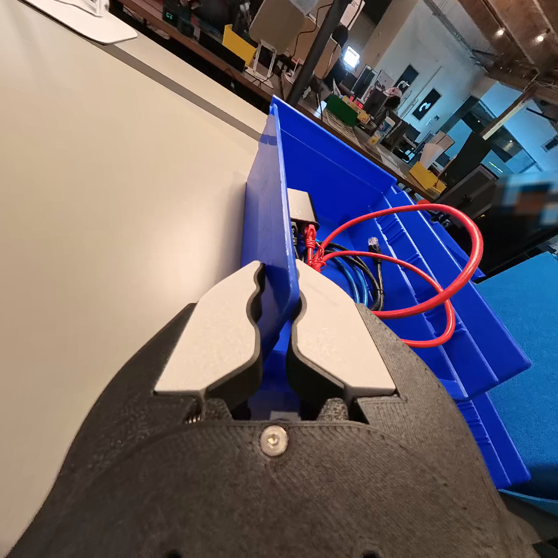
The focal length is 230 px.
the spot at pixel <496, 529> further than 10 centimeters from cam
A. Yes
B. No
B.
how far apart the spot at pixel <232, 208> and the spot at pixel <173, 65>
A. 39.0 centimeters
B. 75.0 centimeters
A.
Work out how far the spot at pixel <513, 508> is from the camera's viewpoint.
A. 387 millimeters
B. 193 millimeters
A.
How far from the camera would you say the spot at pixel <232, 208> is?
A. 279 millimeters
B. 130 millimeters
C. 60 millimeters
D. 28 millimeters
A.
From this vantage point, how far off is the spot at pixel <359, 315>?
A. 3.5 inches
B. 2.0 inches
A.
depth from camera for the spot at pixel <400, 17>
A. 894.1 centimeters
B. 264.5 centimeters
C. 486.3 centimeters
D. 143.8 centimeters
C.
